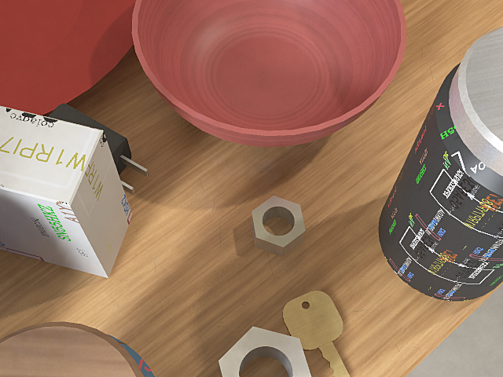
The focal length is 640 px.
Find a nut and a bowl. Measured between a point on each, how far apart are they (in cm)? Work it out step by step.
Nut: at (281, 211), depth ≈ 33.7 cm
Bowl: at (269, 63), depth ≈ 38.7 cm
Offset across the image ≈ 8.8 cm
Depth offset = 38.7 - 33.7 = 5.0 cm
Distance = √(offset across the image² + depth offset²) = √(8.8² + 5.0²) = 10.1 cm
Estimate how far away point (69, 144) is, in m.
0.26
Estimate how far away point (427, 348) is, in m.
0.31
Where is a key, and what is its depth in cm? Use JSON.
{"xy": [316, 327], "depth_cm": 31.4}
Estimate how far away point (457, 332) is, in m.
1.21
